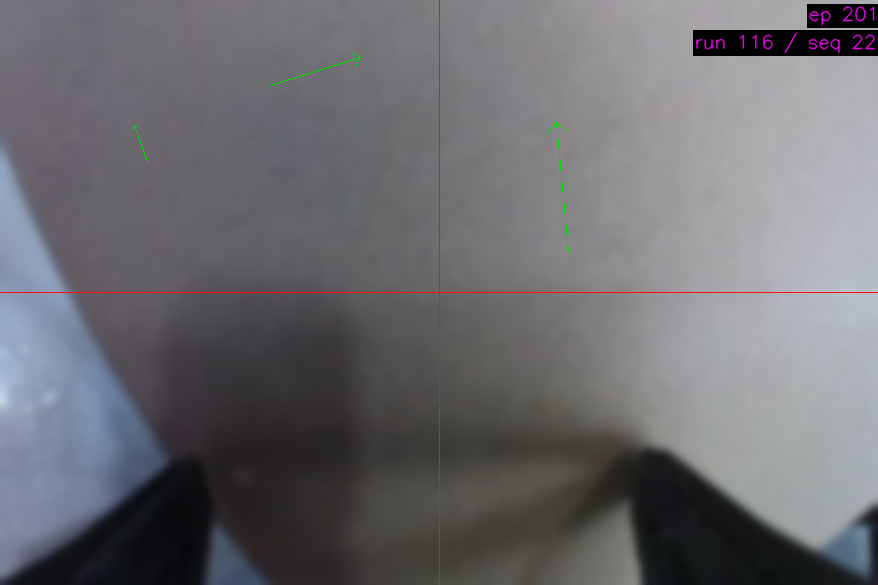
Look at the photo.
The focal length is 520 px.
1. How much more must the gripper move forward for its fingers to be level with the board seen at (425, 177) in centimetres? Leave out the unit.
3.0
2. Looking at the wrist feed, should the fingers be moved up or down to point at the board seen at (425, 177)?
up
